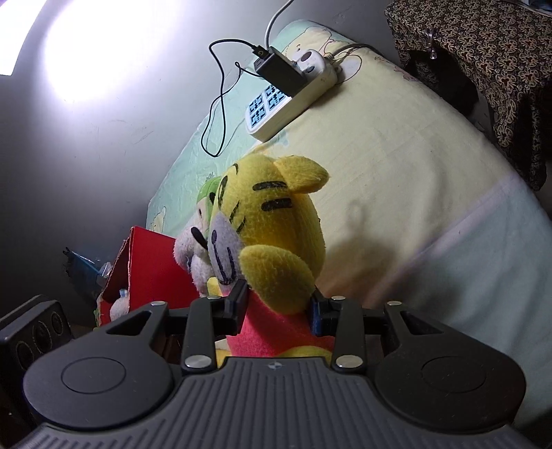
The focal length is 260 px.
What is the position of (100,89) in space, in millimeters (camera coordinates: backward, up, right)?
(-490, 356, -464)

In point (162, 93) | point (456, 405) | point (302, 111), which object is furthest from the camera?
point (162, 93)

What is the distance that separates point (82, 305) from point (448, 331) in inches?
72.21

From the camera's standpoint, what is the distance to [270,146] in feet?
1.258

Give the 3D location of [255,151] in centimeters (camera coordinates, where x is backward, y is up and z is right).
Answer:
(-40.9, 11.9, -3.4)

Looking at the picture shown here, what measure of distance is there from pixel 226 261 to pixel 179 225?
461 millimetres

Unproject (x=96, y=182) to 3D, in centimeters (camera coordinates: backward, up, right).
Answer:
(-70.0, 14.0, -60.2)

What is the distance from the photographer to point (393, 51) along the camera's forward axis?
1.922 ft

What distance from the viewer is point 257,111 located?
38.4cm

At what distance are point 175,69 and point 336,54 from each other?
42.3 cm

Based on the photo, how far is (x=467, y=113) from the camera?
0.731 metres

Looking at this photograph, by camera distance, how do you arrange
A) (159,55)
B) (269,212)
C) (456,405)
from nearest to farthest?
(456,405), (269,212), (159,55)

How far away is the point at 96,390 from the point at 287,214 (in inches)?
4.17

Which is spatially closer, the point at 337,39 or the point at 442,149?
the point at 442,149

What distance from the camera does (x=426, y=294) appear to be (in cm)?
17.1

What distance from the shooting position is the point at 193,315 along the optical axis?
3.19 inches

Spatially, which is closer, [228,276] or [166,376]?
[166,376]

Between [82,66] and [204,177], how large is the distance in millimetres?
468

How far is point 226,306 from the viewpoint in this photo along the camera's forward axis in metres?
0.099

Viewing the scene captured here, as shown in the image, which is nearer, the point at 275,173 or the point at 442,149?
the point at 275,173

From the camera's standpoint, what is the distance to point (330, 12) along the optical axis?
483 mm

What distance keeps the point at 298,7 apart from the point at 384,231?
1.951 feet

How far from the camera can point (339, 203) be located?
0.261 metres
